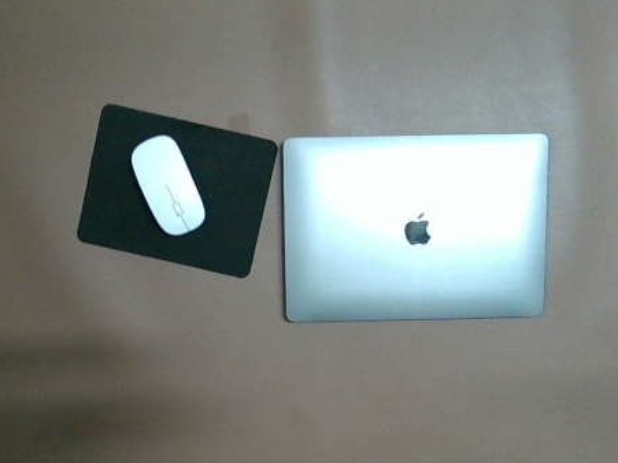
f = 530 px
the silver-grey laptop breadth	0.209 meters
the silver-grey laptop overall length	0.302 meters
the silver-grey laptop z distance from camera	0.610 meters
